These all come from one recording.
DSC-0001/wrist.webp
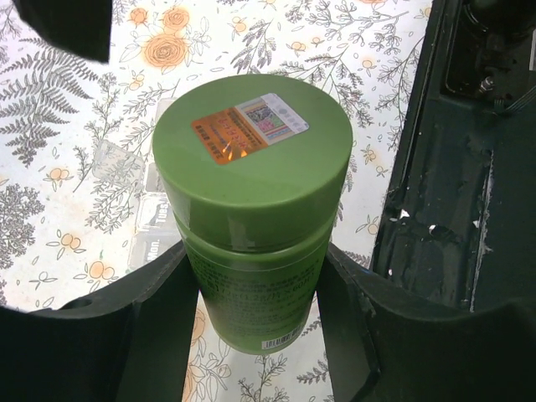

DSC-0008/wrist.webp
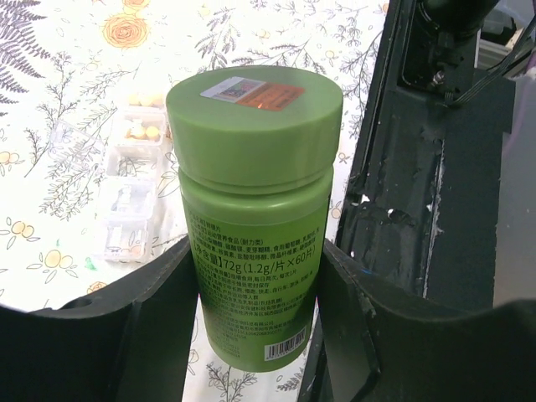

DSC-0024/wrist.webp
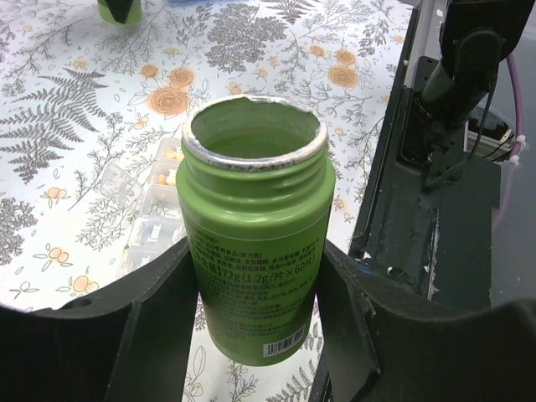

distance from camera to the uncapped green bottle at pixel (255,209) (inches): 3.4
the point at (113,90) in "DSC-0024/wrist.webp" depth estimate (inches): 14.4
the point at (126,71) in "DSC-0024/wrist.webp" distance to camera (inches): 15.1
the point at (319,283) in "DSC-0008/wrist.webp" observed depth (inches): 5.1
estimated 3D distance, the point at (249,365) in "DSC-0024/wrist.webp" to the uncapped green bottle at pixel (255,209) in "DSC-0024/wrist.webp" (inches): 3.2
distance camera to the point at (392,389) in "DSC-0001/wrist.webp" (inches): 2.6
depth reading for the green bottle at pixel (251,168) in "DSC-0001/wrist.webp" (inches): 2.8
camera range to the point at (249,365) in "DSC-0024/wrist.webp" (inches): 5.3
